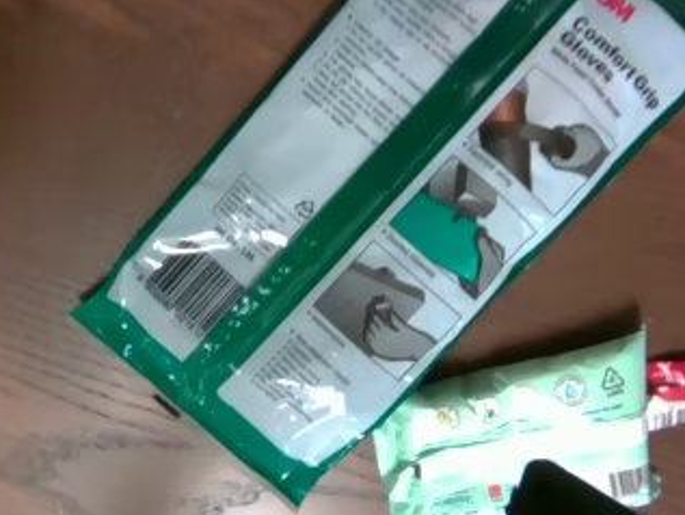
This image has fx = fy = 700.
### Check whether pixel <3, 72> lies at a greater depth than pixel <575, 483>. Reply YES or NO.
YES

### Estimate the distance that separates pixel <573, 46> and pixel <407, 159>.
0.079 m

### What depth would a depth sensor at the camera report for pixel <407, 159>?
0.304 m

